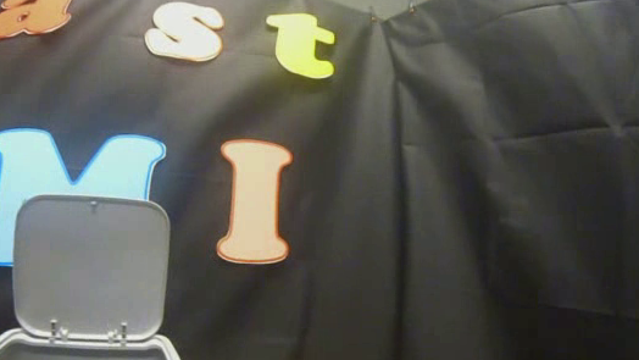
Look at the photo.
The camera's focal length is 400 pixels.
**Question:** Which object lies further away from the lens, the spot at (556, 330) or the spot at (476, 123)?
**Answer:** the spot at (476, 123)

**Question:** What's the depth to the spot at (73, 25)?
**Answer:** 737 millimetres

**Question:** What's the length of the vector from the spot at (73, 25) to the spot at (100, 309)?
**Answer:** 781 millimetres

